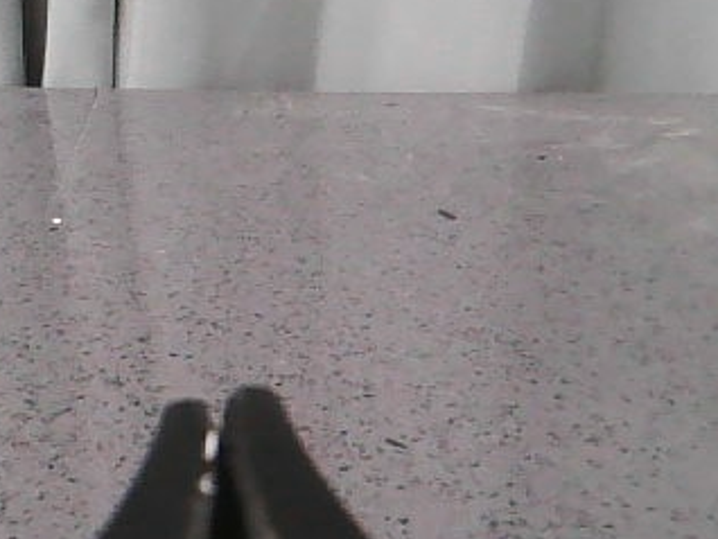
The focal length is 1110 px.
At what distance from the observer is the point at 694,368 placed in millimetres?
370

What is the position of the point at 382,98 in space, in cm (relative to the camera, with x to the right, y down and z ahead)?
(1.4, -9.8, 63.5)

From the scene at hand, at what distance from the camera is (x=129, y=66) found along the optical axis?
2.057 ft

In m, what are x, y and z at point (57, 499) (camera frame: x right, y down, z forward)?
(-0.076, 0.058, 0.280)

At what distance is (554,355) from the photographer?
1.218 feet

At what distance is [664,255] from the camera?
45.1cm

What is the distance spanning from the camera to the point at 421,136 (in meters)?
0.57

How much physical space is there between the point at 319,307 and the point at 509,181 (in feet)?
0.54

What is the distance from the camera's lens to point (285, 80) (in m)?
0.68

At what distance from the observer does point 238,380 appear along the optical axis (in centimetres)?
34.1

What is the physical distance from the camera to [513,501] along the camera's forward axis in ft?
0.97

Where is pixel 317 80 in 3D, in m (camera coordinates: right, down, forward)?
(-0.025, -0.119, 0.692)

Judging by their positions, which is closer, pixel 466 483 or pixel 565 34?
pixel 466 483

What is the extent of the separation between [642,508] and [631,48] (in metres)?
0.45

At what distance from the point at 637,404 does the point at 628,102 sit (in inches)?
13.30

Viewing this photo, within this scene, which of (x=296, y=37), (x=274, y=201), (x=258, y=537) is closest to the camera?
(x=258, y=537)

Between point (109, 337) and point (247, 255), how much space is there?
0.270 ft

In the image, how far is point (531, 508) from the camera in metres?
0.30

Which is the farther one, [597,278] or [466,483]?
[597,278]

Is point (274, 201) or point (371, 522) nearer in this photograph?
point (371, 522)

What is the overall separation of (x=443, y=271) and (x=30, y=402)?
169mm

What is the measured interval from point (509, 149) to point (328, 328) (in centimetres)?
21.7

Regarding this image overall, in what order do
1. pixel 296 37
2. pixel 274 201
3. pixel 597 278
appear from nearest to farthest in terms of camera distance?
1. pixel 597 278
2. pixel 274 201
3. pixel 296 37
